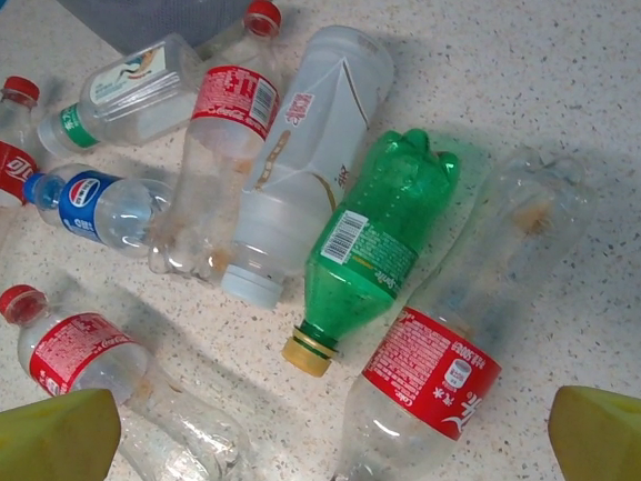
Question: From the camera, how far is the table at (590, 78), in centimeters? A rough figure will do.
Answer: 30 centimeters

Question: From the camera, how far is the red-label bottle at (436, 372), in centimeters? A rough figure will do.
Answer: 21 centimeters

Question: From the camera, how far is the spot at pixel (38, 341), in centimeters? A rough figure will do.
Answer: 30 centimeters

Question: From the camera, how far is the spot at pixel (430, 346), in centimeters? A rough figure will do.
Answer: 22 centimeters

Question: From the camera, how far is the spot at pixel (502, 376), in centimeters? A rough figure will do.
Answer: 26 centimeters

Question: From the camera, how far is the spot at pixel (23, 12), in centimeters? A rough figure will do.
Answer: 57 centimeters

